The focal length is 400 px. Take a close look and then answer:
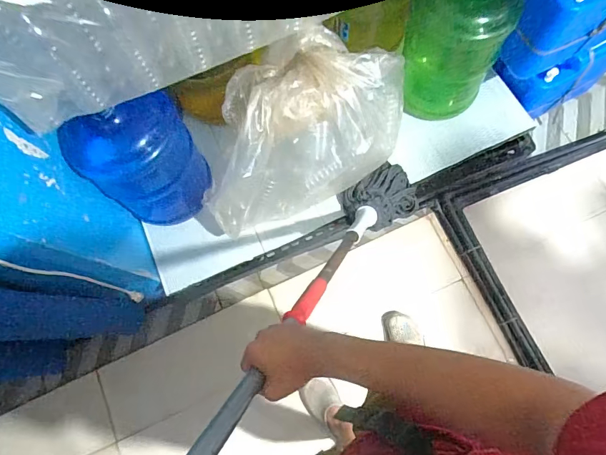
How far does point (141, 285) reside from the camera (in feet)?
3.77

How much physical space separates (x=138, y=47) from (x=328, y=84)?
1.281 ft

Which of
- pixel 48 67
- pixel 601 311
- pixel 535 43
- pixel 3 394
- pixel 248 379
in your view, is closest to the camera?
pixel 248 379

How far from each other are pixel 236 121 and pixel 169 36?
0.807 feet

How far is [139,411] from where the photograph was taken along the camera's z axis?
4.154 ft

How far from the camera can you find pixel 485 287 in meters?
1.29

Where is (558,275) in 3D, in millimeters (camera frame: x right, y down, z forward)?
(906, 171, 1427)

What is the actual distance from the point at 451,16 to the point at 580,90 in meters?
0.72

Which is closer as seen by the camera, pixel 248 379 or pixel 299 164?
pixel 248 379

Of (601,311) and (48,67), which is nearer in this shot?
(48,67)

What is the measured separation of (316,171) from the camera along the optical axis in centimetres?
103.9

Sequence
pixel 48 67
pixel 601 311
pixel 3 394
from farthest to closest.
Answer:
pixel 601 311, pixel 3 394, pixel 48 67

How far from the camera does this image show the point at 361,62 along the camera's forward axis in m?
0.89

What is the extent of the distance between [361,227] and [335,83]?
1.140 feet

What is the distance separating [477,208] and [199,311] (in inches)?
41.78

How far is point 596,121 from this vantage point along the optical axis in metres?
1.49

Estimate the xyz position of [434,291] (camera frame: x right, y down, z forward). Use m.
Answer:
(0.451, 0.218, 1.379)

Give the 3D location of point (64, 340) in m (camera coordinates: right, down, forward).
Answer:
(-0.679, 0.321, 1.160)

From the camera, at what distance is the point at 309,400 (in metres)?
1.21

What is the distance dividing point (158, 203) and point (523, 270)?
1.27 m

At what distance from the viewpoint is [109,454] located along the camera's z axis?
1196mm

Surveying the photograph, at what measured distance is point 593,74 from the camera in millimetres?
1320

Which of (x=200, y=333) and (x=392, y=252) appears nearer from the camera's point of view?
(x=200, y=333)
